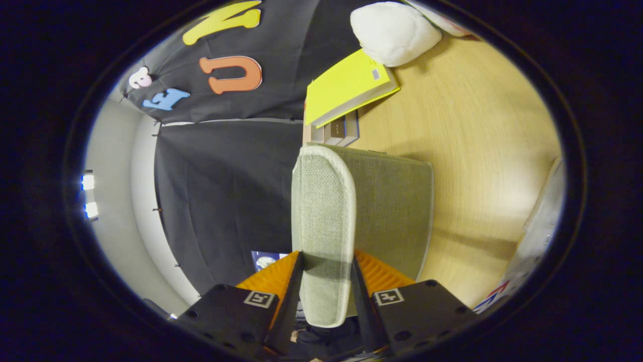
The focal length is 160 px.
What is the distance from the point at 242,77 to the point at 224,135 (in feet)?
1.687

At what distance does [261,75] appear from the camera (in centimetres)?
45.1

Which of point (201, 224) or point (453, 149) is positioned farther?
point (201, 224)

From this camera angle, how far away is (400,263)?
0.493ft

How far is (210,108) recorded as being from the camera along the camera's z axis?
623 millimetres

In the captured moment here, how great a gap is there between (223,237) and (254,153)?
2.306 feet

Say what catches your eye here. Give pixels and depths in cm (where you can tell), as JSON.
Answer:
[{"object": "wooden table", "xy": [477, 151]}, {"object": "pale grey-green woven shoe", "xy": [324, 211], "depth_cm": 11.7}, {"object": "yellow book", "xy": [346, 88], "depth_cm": 27.5}, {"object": "storage box", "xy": [397, 211], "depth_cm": 14.5}, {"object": "white plush cushion", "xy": [394, 32]}]

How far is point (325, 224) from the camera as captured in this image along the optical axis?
0.117m

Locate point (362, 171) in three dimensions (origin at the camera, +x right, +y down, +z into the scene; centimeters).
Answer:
(2.9, -1.2, 12.9)

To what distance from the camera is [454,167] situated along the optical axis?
14.2 centimetres

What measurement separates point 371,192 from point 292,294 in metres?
0.107

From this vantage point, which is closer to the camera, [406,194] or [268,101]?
[406,194]

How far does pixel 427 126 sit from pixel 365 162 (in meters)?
0.140

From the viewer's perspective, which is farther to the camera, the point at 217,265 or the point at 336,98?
the point at 217,265

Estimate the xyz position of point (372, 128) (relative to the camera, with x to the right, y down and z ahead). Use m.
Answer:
(0.101, -0.139, 0.324)

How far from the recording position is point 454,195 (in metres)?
0.141

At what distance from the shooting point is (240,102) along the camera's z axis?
629 millimetres

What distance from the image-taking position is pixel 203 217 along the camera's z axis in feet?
2.797
